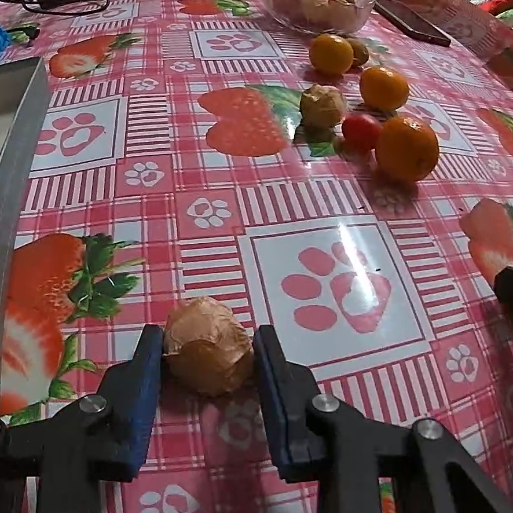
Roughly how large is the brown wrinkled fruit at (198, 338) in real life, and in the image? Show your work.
Real size ≈ 3.3 cm
Edges: (176, 306), (234, 389)
Size in pixels = √((234 − 176)² + (389 − 306)²) = 101 px
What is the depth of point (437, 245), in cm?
15.4
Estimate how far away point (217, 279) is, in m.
0.14
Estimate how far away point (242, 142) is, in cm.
19.3
